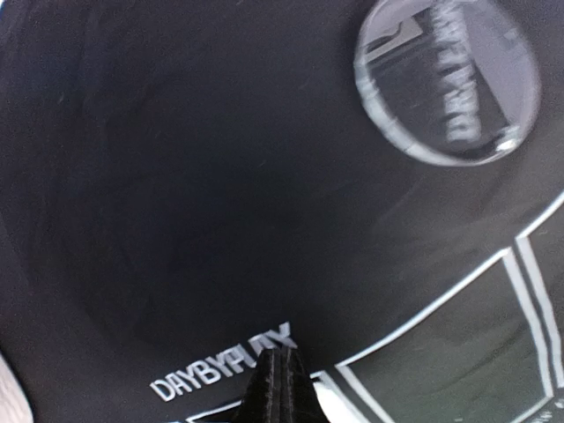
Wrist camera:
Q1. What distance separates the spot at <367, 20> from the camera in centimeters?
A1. In this image, the depth of the spot at <367, 20> is roughly 7.5cm.

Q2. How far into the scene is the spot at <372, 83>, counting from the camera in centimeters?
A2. From the lens, the spot at <372, 83> is about 7.7cm away.

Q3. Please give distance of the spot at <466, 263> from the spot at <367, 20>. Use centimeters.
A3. Straight-line distance, the spot at <466, 263> to the spot at <367, 20>: 8.1cm.

